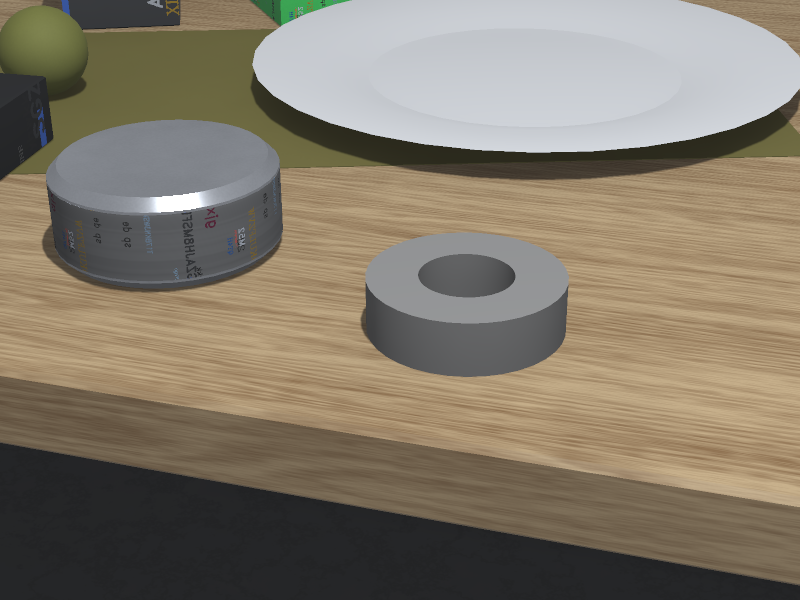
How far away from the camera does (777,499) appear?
0.37m

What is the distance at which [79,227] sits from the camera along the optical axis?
47.7 cm

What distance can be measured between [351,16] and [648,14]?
162 mm

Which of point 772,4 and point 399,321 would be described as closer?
point 399,321

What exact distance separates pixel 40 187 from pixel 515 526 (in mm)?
271

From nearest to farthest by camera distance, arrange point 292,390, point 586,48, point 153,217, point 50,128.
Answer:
point 292,390 < point 153,217 < point 50,128 < point 586,48

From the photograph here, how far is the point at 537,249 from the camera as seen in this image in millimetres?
466

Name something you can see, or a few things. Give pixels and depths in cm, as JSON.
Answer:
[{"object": "ball", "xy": [44, 47], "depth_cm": 64.0}]

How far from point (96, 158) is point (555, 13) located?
1.125 ft

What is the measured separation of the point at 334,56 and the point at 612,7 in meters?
0.17

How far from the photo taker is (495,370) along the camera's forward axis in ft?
1.40

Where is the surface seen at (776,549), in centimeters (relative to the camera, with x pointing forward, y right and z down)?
(37.8, 10.4, 6.9)

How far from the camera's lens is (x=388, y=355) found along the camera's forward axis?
43.8 centimetres

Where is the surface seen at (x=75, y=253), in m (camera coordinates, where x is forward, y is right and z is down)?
(0.484, -0.115, -0.016)

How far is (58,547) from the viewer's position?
5.817 ft

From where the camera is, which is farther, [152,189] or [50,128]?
[50,128]

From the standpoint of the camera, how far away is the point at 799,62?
661mm

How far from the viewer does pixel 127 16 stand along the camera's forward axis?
0.77 metres
